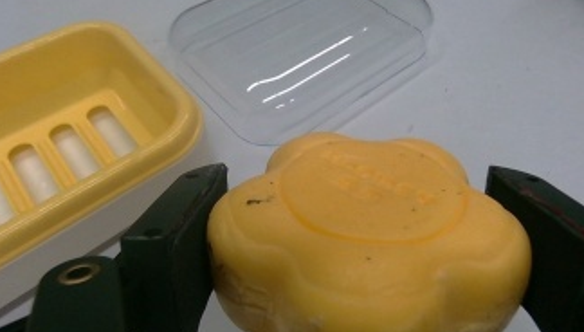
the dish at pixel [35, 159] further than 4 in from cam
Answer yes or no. yes
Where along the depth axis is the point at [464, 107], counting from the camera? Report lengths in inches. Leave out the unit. 7.8
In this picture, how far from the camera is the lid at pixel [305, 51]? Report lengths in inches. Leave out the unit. 8.9
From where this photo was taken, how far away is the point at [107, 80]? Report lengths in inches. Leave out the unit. 7.6
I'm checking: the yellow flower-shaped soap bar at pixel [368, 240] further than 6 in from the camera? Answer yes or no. no
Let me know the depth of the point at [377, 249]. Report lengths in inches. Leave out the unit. 2.4
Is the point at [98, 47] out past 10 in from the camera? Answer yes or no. no
